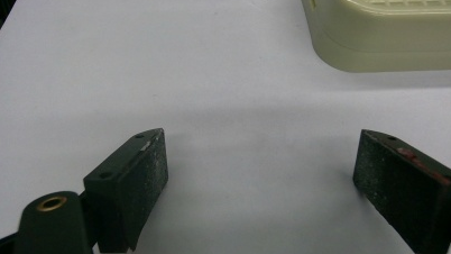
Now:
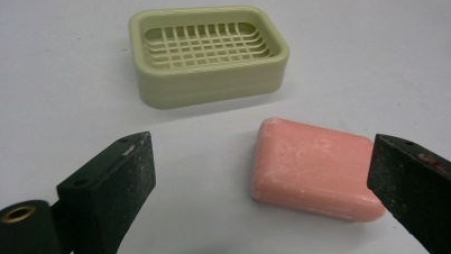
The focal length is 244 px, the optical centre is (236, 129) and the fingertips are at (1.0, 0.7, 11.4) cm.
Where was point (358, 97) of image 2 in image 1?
out of view
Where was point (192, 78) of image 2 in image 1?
[432, 24]
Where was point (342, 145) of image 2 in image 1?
out of view
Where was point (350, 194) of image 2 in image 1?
out of view
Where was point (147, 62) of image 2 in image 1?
out of view
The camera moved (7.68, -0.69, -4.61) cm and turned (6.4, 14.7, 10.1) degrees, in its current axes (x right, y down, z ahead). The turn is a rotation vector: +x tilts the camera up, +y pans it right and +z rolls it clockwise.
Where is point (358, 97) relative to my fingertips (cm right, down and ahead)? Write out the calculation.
Same point in image 1: out of view, so can't triangulate
Depth by eye ~ 22.5 cm
Right of the camera = (x - centre x) * depth / focal length = (358 - 236) * 22.5 / 244 = 11.2 cm
Down from the camera = (y - centre y) * depth / focal length = (97 - 129) * 22.5 / 244 = -3.0 cm
From the fingertips = (right, down, depth) - fingertips = (11.2, -3.0, 22.5) - (1.0, 0.7, 11.4) = (10.2, -3.7, 11.1) cm
Between the fingers? no
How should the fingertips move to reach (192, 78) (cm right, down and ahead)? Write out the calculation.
Same point in image 1: (432, 24)
Lens distortion: small
With the camera's turn undone = (432, 24) rotated by (-6.4, -14.7, -10.1) degrees = (325, 45)
Shift in x = 325 - 192 = 133 px
Pixels from centre = 325 - 236 = 89 px
Depth = (focal length * move right - pixels from centre * move ahead) / shift = (244 * 7.68 - 89 * (-4.61)) / 133 = (1873.92 - (-410.29)) / 133 = 2284.21 / 133 = 17.2 cm
Right of the camera = (x - centre x) * depth / focal length = (192 - 236) * 17.2 / 244 = -3.1 cm
Down from the camera = (y - centre y) * depth / focal length = (78 - 129) * 17.2 / 244 = -3.6 cm
From the fingertips = (right, down, depth) - fingertips = (-3.1, -3.6, 17.2) - (1.0, 0.7, 11.4) = (-4.1, -4.3, 5.8) cm
Between the fingers? no
